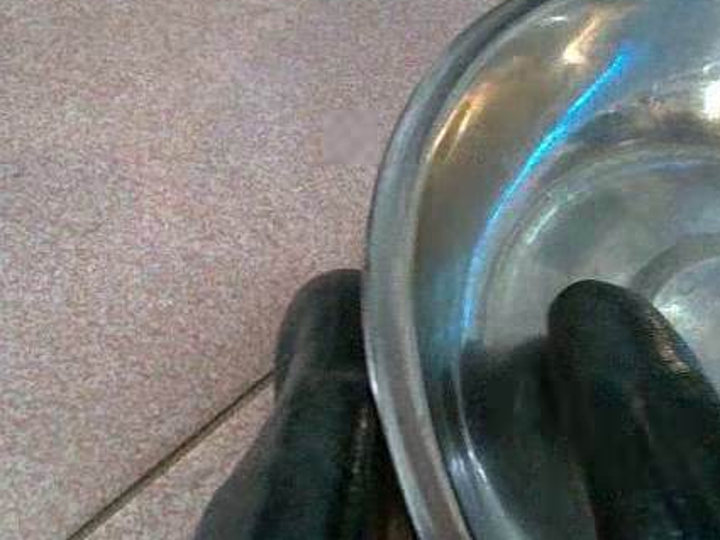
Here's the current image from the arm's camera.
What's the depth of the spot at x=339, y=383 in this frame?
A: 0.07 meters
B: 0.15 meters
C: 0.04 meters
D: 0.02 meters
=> A
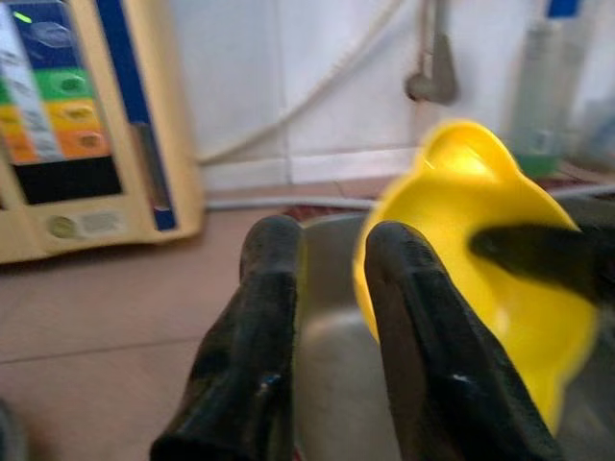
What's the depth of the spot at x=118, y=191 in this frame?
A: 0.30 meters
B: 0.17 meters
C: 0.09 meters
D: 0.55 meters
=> A
